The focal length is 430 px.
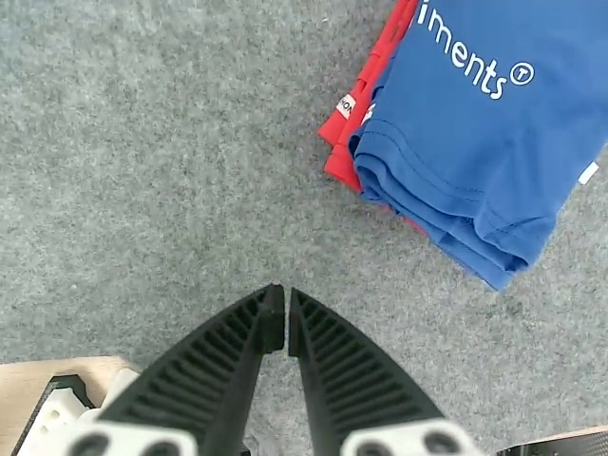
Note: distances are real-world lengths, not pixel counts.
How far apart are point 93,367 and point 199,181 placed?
0.13m

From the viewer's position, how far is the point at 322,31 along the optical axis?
247 millimetres

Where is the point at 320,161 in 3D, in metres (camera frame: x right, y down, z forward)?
(0.005, -0.040, 0.259)

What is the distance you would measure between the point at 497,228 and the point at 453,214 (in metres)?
0.03

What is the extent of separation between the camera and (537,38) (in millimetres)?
238

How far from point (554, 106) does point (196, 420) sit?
0.829 ft

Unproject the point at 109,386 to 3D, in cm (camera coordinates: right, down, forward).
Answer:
(-12.2, 9.4, 25.7)

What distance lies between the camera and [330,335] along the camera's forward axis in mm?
111

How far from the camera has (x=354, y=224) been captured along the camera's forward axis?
0.884 feet

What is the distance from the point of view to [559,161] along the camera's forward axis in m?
0.25

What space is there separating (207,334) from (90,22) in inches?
7.87

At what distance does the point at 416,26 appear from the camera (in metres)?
0.22

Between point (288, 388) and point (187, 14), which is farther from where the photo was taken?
point (288, 388)

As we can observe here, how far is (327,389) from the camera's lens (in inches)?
3.65

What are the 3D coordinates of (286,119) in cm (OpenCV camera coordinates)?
(-1.6, -6.4, 25.1)

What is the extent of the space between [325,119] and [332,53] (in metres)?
0.04

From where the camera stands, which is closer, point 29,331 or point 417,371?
point 29,331

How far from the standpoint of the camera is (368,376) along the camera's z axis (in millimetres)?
95

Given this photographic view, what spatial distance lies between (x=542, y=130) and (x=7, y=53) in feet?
0.96

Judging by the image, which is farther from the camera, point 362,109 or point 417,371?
point 417,371

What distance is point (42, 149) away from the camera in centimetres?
22.9
